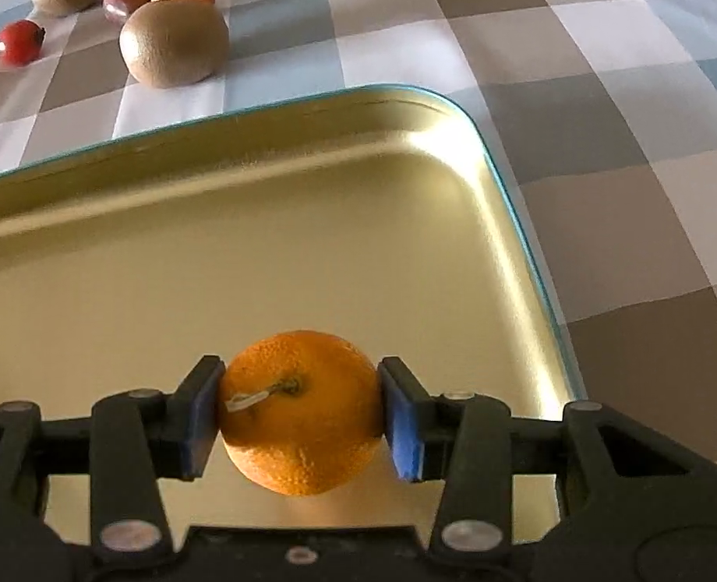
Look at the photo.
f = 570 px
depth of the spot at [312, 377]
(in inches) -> It's roughly 4.9 in from the lens.
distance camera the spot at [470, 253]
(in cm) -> The spot at [470, 253] sits about 21.4 cm away.
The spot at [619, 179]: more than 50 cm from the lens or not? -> No.
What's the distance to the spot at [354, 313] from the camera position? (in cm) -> 20.9 cm, roughly.
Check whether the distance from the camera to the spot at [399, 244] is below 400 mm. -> Yes.
